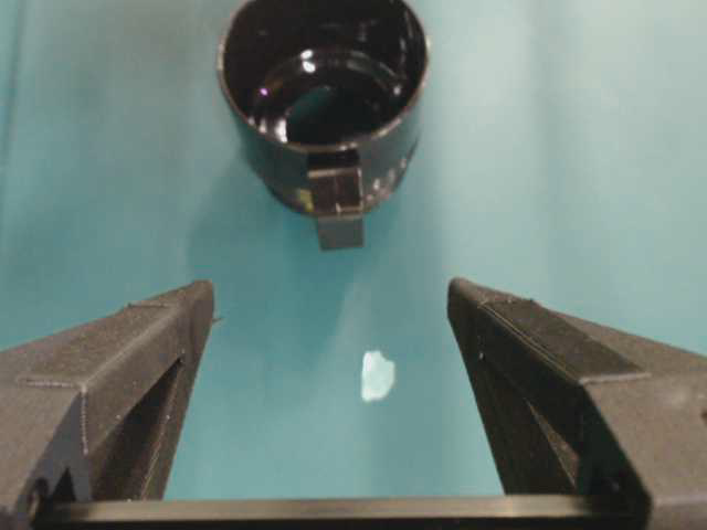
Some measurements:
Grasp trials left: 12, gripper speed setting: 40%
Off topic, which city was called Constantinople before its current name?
Istanbul was formerly known as Constantinople.
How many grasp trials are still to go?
12 trials
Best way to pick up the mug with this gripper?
Center the jaws on the handle facing the gripper, then close gently and lift straight up so it doesn't tip.
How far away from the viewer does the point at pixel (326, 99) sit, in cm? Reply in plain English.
The range from the camera to the point at pixel (326, 99) is 29.6 cm.
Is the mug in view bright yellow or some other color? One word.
Black
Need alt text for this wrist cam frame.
A dark, glossy mug sits on a blue-green surface with its handle toward a pair of open gripper jaws.
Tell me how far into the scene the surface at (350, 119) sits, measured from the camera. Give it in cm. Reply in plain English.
The camera is separated from the surface at (350, 119) by 29.3 cm.
